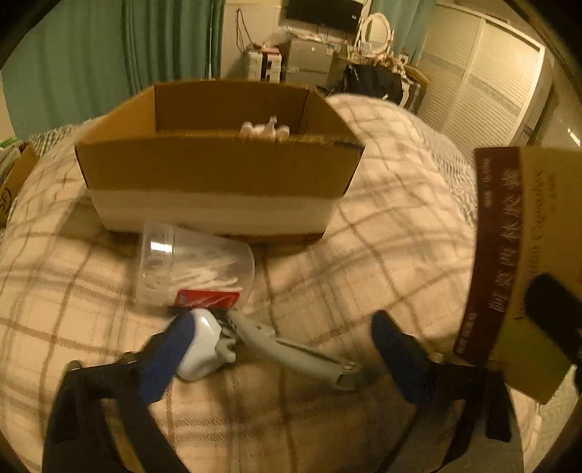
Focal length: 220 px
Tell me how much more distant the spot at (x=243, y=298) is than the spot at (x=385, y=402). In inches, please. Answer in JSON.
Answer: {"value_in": 3.5}
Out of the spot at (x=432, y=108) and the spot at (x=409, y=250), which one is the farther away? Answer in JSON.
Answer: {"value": "spot at (x=432, y=108)"}
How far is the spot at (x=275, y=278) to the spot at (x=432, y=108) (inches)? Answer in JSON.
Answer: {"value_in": 111.3}
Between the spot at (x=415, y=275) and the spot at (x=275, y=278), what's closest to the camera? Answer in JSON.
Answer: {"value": "spot at (x=415, y=275)"}
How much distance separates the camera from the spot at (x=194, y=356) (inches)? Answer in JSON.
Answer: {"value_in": 5.2}
